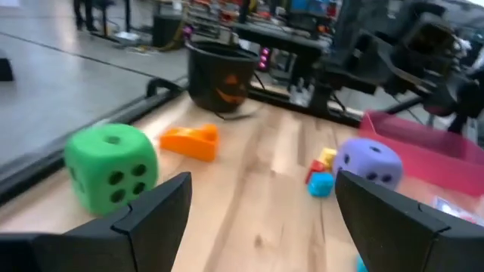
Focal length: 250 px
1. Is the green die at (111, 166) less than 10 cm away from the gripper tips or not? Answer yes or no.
no
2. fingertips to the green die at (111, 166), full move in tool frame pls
left: 14.6 cm, down: 5.7 cm, forward: 12.7 cm
